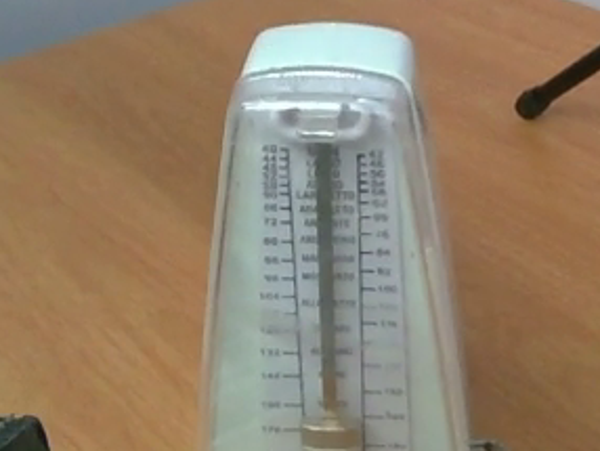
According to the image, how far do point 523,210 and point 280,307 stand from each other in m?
0.286

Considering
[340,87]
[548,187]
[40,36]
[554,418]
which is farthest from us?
[40,36]

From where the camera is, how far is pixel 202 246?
447 mm

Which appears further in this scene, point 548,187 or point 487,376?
point 548,187

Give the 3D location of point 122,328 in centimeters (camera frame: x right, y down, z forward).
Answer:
(-8.1, 4.7, 40.3)

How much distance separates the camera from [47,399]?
1.219 feet

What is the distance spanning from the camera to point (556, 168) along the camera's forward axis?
1.587ft

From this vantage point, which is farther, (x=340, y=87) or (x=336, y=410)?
(x=336, y=410)

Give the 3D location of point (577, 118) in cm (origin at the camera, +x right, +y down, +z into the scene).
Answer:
(18.4, -7.1, 52.7)

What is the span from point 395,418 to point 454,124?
1.137ft

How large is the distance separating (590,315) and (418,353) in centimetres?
21.2

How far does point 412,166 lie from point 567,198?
12.18 inches

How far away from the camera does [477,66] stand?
0.595 m

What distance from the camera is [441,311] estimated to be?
0.195m

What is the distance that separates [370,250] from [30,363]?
247mm

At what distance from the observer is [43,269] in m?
0.441

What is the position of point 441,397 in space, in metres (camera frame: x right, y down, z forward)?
(0.036, 0.044, 0.210)

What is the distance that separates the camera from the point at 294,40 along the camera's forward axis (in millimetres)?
184

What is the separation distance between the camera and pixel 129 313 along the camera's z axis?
411mm

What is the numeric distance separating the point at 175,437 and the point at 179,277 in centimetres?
9.8

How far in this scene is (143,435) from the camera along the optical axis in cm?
35.2

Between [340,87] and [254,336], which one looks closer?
[340,87]

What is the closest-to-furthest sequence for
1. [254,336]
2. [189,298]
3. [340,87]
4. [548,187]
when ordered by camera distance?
1. [340,87]
2. [254,336]
3. [189,298]
4. [548,187]
